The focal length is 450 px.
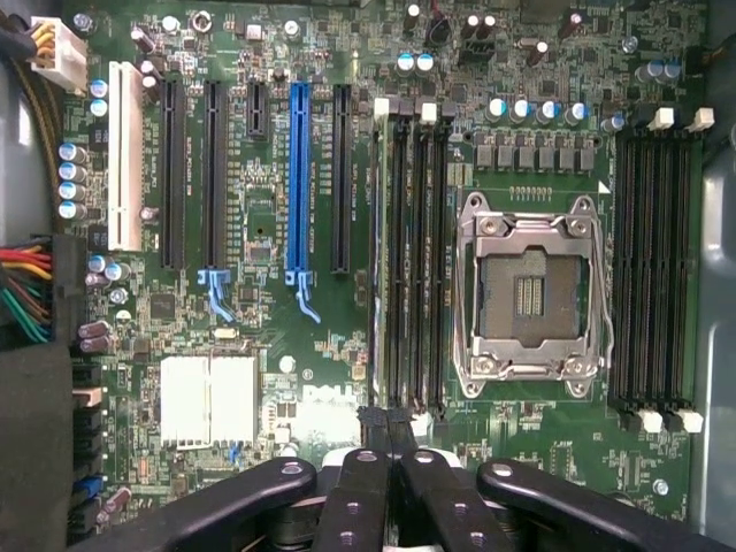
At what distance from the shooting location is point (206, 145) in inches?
8.54

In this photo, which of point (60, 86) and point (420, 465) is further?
point (60, 86)

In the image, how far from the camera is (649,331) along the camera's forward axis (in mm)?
231

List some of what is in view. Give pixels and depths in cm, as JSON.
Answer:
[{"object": "motherboard", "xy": [265, 219], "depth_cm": 22.3}, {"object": "ram", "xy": [380, 230], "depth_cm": 22.4}, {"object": "processor socket", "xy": [531, 293], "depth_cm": 22.7}]

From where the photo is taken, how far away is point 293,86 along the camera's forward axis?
21.2cm

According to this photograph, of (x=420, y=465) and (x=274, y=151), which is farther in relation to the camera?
(x=274, y=151)

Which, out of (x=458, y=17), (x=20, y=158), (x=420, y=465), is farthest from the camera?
(x=458, y=17)

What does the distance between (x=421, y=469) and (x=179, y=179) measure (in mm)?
180

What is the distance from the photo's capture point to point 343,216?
22.2cm

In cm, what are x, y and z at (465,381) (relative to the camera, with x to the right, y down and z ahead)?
(4.9, 5.0, 22.8)

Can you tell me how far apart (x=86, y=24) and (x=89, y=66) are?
0.019 meters

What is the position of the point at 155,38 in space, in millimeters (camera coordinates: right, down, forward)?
(-103, -118, 218)

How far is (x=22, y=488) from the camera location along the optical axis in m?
0.169

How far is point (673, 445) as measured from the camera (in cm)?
23.6

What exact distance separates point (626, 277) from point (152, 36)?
0.264m

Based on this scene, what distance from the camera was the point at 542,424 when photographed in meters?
0.232

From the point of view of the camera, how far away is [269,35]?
0.724ft

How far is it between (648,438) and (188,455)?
237mm
